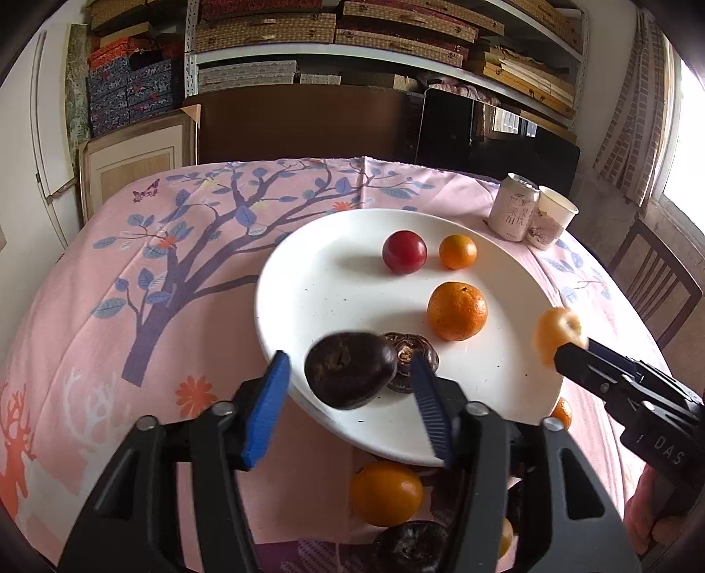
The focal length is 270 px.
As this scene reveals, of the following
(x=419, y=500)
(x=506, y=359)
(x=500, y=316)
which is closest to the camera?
(x=419, y=500)

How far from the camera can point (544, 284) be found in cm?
28.0

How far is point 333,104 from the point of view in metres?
0.846

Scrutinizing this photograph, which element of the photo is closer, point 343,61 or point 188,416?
point 188,416

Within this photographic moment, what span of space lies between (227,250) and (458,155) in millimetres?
1029

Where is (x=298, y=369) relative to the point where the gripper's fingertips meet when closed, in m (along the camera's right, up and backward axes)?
(-0.030, -0.013, -0.025)

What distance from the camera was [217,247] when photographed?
0.260 meters

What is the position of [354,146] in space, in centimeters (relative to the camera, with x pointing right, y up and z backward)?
(2.2, 56.3, -96.1)

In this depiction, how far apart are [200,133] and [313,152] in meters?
0.470

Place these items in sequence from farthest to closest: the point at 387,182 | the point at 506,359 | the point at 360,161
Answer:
the point at 360,161 > the point at 387,182 > the point at 506,359

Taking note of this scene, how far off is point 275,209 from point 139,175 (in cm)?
94.6

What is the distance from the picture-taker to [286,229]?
0.300m

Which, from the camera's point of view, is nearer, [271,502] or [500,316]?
[271,502]

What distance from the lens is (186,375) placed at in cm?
16.0

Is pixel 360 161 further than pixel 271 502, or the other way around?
pixel 360 161

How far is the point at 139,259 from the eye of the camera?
237mm

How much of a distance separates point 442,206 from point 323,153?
743 millimetres

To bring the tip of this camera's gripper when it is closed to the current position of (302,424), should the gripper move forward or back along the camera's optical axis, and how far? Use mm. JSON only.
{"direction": "forward", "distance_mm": 20}

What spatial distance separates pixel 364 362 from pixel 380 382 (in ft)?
0.039

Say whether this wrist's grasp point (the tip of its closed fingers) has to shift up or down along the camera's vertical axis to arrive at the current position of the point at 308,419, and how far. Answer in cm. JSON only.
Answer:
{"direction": "down", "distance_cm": 4.6}

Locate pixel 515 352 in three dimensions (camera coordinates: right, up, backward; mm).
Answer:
(141, -53, -194)

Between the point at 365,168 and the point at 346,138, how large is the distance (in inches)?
24.52

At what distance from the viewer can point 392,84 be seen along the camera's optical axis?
0.851 metres

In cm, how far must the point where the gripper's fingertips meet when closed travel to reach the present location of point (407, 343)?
5.4

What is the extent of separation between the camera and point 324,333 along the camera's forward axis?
196 mm

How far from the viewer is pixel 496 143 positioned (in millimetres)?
911

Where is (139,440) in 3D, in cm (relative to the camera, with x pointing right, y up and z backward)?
(-6.2, -4.4, -5.2)
